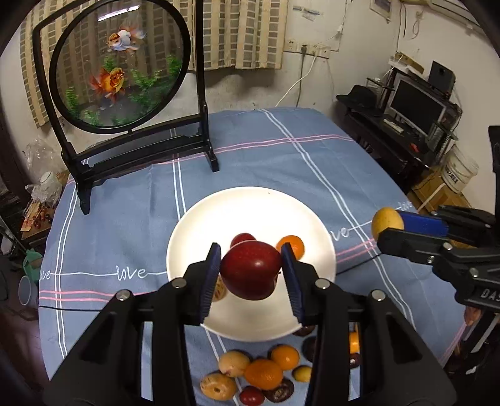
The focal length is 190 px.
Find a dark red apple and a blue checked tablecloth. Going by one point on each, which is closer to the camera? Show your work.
Dark red apple: pixel (250, 273), depth ≈ 10.2 cm
Blue checked tablecloth: pixel (281, 156), depth ≈ 45.3 cm
Depths: 10.2 < 45.3
Closer: dark red apple
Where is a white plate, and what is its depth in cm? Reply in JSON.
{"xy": [219, 215], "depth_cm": 33.1}
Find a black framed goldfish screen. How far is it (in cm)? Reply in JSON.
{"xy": [122, 72], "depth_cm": 24.2}
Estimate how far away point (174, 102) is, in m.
0.909
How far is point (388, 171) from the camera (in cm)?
89.7
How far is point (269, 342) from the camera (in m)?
0.211
